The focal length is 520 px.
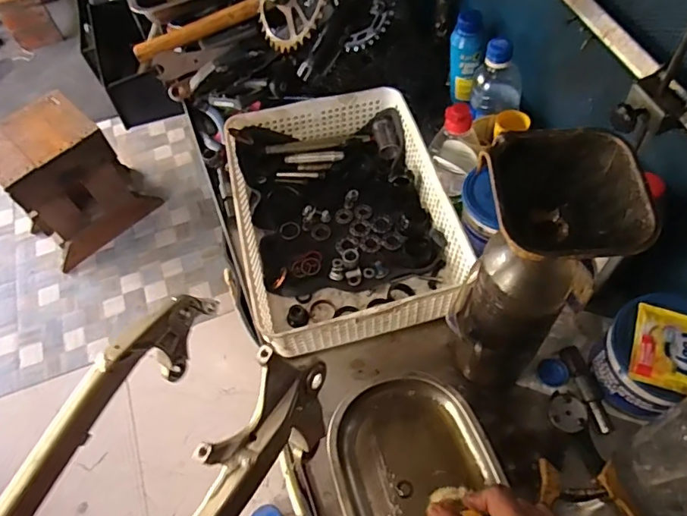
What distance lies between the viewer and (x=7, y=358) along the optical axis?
158.9 centimetres

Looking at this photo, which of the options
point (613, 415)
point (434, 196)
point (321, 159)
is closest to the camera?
point (613, 415)

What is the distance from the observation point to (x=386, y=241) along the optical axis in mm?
678

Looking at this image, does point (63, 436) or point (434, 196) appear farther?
point (434, 196)

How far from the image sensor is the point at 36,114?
1.476m

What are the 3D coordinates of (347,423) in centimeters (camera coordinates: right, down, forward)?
(0.4, 17.3, 55.0)

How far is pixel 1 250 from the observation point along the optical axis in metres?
1.776

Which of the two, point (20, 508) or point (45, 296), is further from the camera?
point (45, 296)

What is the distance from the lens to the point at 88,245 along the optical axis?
1.701 m

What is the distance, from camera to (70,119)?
4.793 feet

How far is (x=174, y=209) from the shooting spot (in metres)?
1.867

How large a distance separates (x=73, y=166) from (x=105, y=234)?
11.86 inches

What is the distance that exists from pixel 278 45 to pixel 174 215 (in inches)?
54.10

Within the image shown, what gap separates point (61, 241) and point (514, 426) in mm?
1546

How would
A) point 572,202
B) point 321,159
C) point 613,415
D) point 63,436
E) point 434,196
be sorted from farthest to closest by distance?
1. point 321,159
2. point 434,196
3. point 613,415
4. point 63,436
5. point 572,202

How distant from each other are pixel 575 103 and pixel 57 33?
7.895 ft

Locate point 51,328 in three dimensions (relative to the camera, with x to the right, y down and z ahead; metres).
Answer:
(-0.907, 0.218, 1.630)

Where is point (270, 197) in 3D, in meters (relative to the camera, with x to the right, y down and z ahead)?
(-0.100, -0.082, 0.713)

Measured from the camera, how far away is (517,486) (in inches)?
20.50

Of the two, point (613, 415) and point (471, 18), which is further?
point (471, 18)

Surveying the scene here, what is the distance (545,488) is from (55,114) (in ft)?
4.962

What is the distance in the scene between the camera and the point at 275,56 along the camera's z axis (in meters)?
0.803

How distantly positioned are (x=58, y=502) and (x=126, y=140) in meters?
1.261
